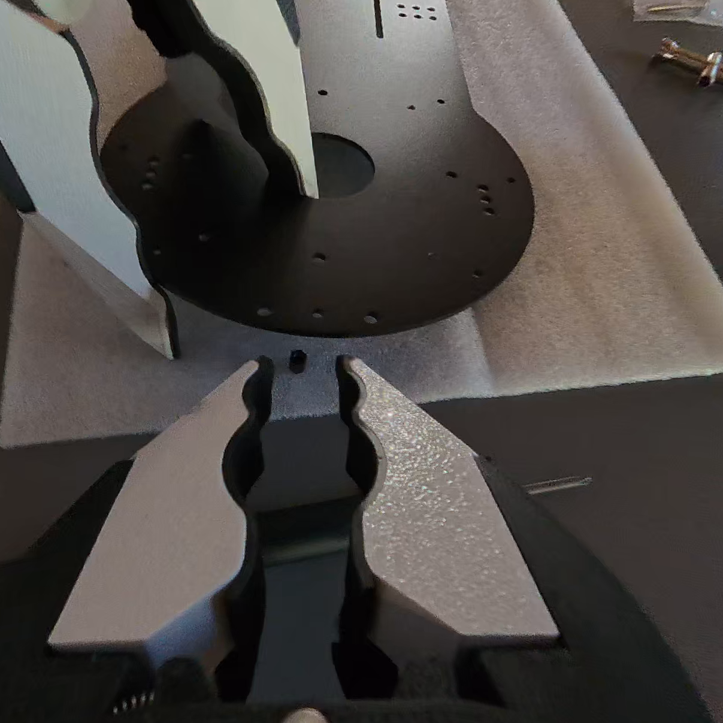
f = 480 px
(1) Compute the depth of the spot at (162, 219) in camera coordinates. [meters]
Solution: 0.159 m
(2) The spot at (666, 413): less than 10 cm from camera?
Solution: No
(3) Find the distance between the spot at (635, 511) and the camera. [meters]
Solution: 0.170 m
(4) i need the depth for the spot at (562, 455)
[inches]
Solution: 6.9 in
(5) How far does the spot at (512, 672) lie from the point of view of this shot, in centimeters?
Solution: 5.9 cm
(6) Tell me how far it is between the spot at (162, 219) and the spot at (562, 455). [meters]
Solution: 0.160 m
